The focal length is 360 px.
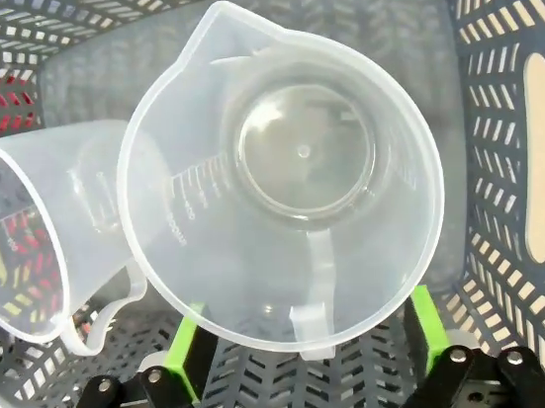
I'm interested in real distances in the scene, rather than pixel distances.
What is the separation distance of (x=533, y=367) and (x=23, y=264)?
0.237 m

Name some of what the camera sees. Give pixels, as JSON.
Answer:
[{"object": "clear measuring beaker", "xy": [292, 159]}]

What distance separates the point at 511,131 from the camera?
0.134m

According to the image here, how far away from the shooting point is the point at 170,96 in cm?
10.3

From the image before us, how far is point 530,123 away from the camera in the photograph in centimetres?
11.9

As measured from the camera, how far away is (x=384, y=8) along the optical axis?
0.174 m

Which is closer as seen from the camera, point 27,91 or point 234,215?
point 234,215

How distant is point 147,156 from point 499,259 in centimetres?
17.0

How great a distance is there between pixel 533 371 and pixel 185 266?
0.119 meters

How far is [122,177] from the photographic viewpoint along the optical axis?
10.3cm

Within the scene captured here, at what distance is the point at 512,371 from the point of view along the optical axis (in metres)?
0.075

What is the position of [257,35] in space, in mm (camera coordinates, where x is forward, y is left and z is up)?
(89, 4, 45)

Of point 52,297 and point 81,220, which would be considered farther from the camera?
point 52,297

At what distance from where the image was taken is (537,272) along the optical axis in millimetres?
120

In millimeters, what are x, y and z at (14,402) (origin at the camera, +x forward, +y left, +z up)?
(154, 158, -122)

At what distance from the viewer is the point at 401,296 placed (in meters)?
0.099

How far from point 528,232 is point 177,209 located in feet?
0.492

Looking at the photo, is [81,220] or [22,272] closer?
[81,220]
